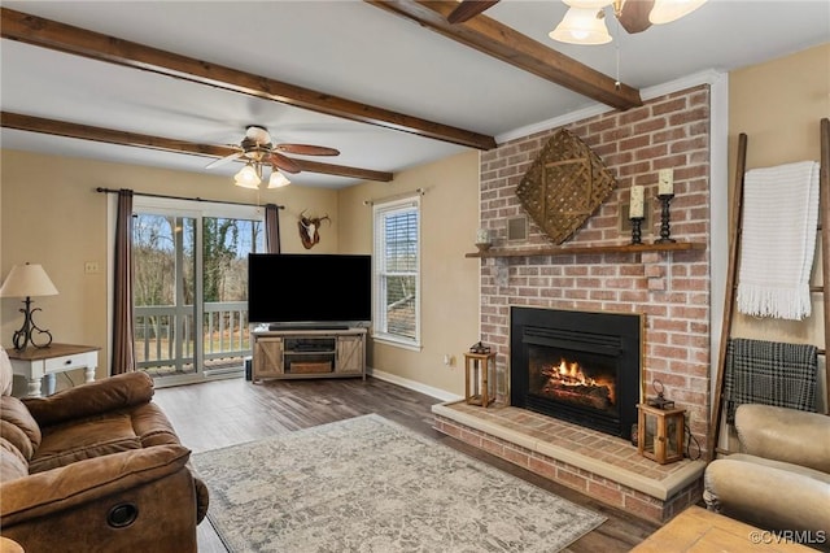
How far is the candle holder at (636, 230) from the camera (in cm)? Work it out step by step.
Opposite edges: (637, 217), (638, 244)
True size ~ 17.3 cm
Size in the image = sqrt((638 - 637)**2 + (244 - 217)**2) = 27 px
Focal length ~ 460 px
Depth = focal length * true size / size in the image = 460 * 17.3 / 27 = 294.7 cm
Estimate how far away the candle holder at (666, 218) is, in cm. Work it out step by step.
Opposite edges: (665, 193), (665, 242)
True size ~ 30.2 cm
Size in the image = 242 - 193 = 49 px
Depth = focal length * true size / size in the image = 460 * 30.2 / 49 = 283.5 cm
